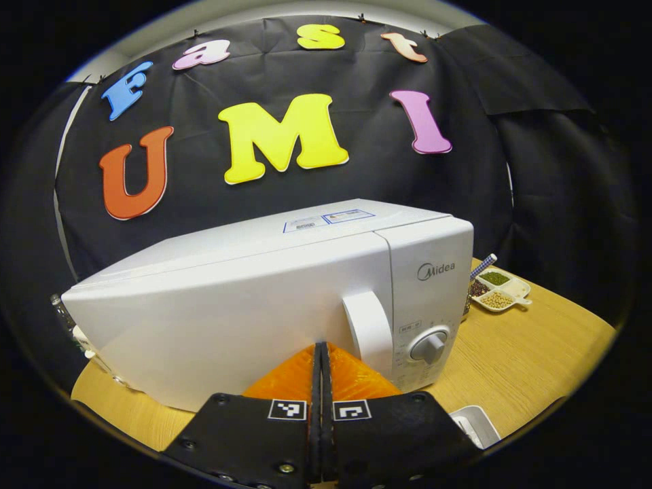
[INFO] depth of the spot at pixel (235,344): 11.9 cm
[INFO] the spot at pixel (342,359) depth estimate: 10.9 cm
[INFO] nearer item, the spot at pixel (254,331) vs the spot at pixel (399,371): the spot at pixel (254,331)
